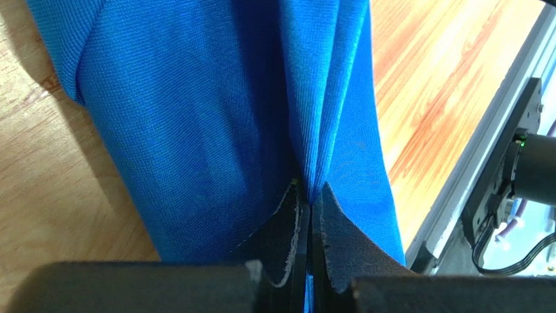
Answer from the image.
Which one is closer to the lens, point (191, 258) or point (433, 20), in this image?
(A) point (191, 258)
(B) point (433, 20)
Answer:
A
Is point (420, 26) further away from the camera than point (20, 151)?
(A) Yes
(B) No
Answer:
A
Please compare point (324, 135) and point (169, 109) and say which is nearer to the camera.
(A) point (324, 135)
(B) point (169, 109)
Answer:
B
